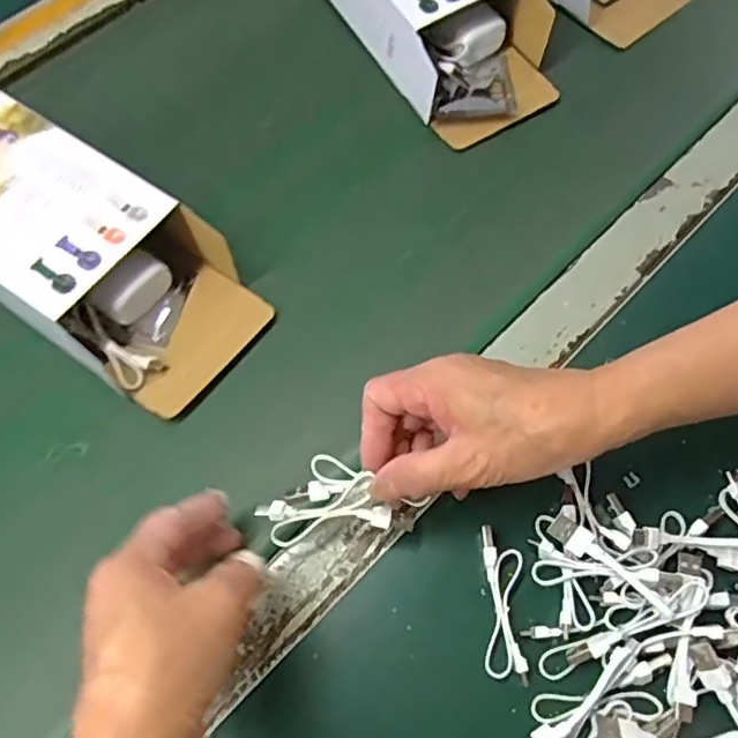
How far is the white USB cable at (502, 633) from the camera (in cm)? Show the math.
Opposite edges: (490, 527), (495, 679)
True span: about 7.9 cm
Span in the image = sqrt((495 - 490)^2 + (679 - 527)^2) = 152 px
Focal length: about 660 px
Depth = focal length * true span / span in the image = 660 * 7.9 / 152 = 34.3 cm
